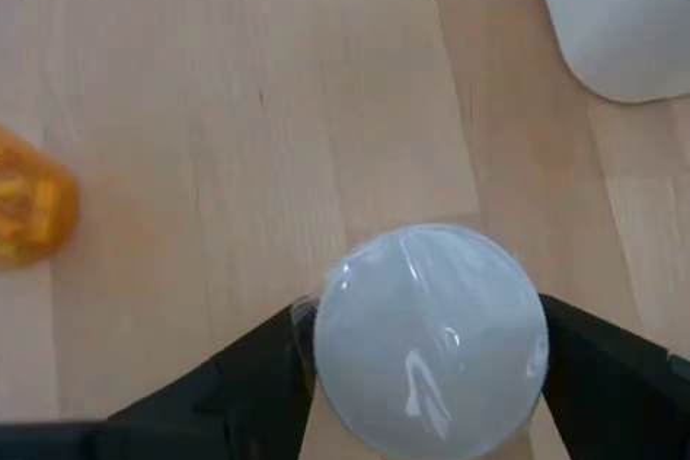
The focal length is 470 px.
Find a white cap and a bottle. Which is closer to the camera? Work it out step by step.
White cap: pixel (431, 335), depth ≈ 8.9 cm
Bottle: pixel (0, 203), depth ≈ 13.3 cm
Depths: 8.9 < 13.3
Answer: white cap
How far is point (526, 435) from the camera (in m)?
0.15
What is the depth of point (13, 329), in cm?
14.4
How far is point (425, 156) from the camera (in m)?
0.17
